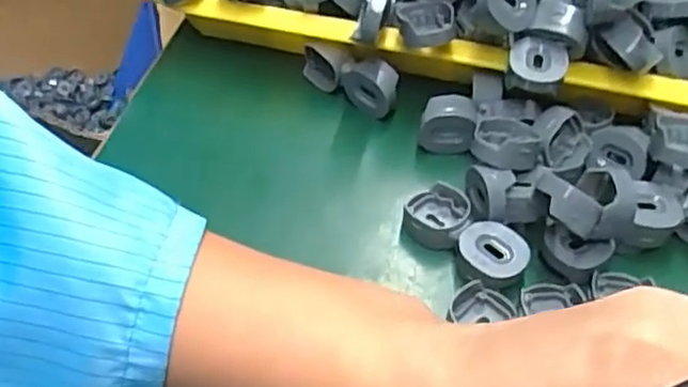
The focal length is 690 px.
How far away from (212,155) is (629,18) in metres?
0.20

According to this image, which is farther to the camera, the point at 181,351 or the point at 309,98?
the point at 309,98

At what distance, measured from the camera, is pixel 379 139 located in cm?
33.6

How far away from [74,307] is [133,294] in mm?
18

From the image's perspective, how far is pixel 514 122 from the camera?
0.996 feet

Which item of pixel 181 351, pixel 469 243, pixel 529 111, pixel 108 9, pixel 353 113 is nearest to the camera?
pixel 181 351

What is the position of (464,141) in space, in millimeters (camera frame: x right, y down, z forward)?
(56, -24, 322)

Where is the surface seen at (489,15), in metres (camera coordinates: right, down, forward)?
(0.062, -0.076, 0.296)

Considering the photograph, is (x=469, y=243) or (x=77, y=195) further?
(x=469, y=243)

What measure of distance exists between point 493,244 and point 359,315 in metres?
0.09

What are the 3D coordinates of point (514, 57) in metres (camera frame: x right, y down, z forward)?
(0.074, -0.059, 0.302)

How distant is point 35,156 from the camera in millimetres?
218

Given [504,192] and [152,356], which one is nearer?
[152,356]

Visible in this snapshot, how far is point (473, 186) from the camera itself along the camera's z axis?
0.30 meters

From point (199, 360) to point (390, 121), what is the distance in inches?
7.00

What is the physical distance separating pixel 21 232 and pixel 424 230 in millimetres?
153

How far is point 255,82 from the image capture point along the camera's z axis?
367mm

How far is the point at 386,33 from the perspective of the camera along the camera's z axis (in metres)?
0.33

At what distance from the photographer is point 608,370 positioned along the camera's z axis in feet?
0.50

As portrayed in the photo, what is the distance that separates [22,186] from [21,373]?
2.26 inches

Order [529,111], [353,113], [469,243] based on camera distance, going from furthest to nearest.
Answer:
[353,113]
[529,111]
[469,243]

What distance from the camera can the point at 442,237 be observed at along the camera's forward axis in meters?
0.29

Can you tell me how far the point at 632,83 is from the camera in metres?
0.31
